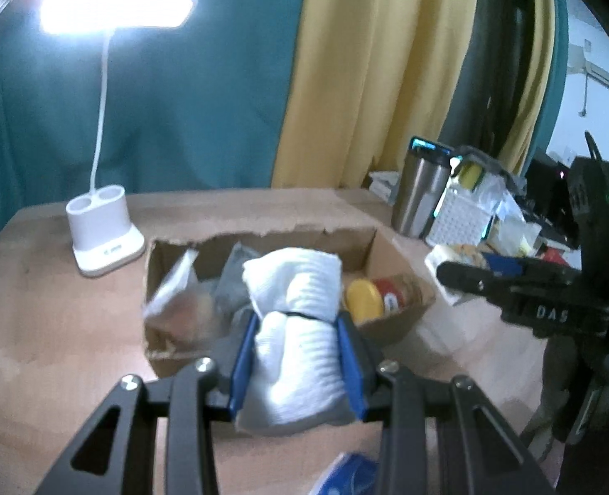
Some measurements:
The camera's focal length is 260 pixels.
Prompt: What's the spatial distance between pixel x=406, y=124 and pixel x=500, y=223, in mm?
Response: ~330mm

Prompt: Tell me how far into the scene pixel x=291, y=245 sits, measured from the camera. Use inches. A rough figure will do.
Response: 11in or so.

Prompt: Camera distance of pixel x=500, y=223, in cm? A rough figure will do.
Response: It's roughly 41cm from the lens.

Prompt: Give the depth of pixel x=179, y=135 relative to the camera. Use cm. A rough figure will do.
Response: It's 38cm away.

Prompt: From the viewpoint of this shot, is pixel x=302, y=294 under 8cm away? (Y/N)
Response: N.

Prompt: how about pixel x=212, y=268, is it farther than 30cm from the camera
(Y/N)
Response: N.

